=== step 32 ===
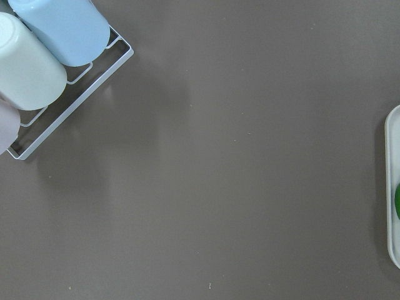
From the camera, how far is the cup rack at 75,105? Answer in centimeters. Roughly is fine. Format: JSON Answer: {"estimate_cm": 42}
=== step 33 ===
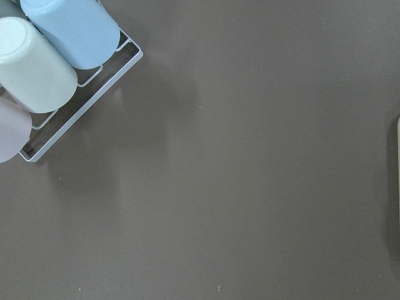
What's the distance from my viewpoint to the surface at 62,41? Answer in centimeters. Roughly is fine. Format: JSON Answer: {"estimate_cm": 30}
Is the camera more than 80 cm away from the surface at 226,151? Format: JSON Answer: {"estimate": false}
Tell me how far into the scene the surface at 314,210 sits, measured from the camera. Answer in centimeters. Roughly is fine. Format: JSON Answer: {"estimate_cm": 38}
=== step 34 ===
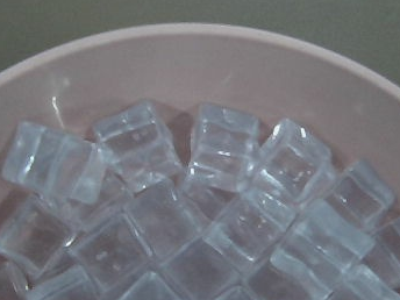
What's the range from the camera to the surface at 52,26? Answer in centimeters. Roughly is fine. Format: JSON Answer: {"estimate_cm": 27}
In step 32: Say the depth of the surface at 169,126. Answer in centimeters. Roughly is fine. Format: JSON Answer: {"estimate_cm": 41}
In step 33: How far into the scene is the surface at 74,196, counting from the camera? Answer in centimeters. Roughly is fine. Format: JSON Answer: {"estimate_cm": 41}
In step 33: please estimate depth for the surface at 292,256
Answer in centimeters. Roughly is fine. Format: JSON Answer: {"estimate_cm": 37}
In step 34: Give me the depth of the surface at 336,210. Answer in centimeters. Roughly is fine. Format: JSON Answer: {"estimate_cm": 18}
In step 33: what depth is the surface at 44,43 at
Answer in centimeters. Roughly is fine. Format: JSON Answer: {"estimate_cm": 29}
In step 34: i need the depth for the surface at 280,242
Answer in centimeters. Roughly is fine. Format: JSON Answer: {"estimate_cm": 18}
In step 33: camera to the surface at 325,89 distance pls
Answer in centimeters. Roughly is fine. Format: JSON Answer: {"estimate_cm": 40}
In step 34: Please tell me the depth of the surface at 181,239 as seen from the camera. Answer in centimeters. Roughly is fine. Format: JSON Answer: {"estimate_cm": 19}
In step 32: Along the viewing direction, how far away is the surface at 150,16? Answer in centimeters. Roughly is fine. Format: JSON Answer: {"estimate_cm": 43}
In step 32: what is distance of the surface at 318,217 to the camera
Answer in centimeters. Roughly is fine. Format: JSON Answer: {"estimate_cm": 38}
